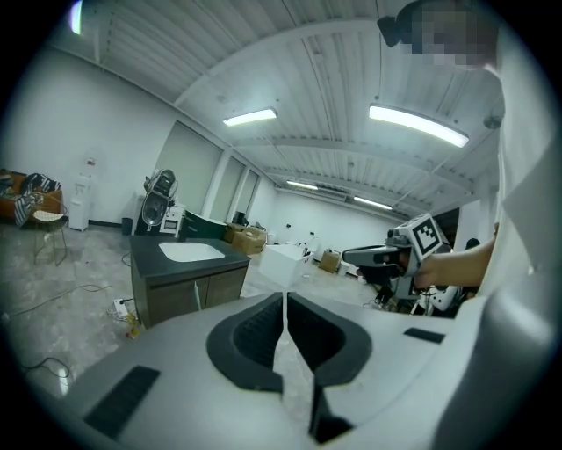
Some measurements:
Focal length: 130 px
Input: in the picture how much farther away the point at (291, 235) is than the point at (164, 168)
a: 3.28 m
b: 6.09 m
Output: a: 3.28 m
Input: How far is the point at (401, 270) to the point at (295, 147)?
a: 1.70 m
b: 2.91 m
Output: b: 2.91 m
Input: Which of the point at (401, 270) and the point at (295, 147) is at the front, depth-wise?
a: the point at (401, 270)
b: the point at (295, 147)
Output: a: the point at (401, 270)
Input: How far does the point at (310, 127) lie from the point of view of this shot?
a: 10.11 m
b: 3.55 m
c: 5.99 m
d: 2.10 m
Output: d: 2.10 m
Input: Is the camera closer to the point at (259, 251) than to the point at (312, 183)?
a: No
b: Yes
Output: b: Yes
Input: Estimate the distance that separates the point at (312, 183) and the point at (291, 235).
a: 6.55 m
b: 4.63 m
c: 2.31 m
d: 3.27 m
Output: c: 2.31 m
